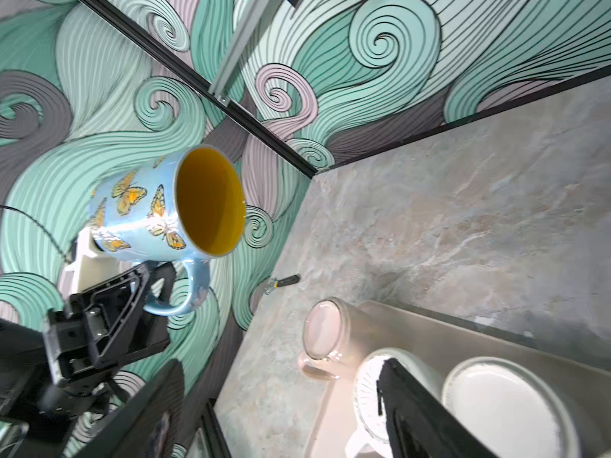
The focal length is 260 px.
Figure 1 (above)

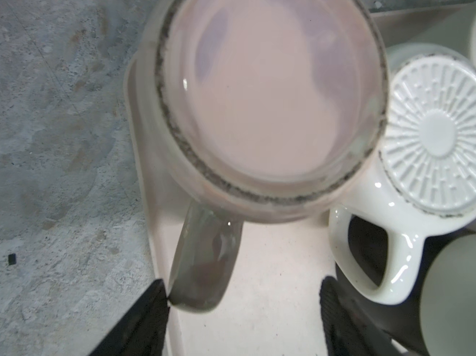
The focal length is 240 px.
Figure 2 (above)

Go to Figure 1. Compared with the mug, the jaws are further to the right in the image.
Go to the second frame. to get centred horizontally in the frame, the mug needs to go left.
